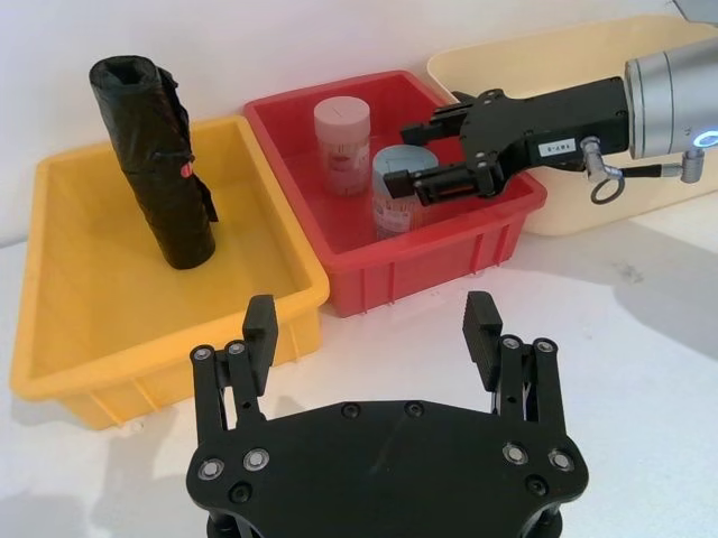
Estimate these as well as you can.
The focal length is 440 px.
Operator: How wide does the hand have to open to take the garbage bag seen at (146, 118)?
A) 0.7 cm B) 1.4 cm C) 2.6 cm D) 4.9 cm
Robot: D)
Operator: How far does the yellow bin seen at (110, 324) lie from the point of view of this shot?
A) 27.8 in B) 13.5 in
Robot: B)
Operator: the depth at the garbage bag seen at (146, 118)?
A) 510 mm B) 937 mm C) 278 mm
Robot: C)
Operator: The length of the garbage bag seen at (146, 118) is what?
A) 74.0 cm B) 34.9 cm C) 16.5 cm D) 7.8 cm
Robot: C)
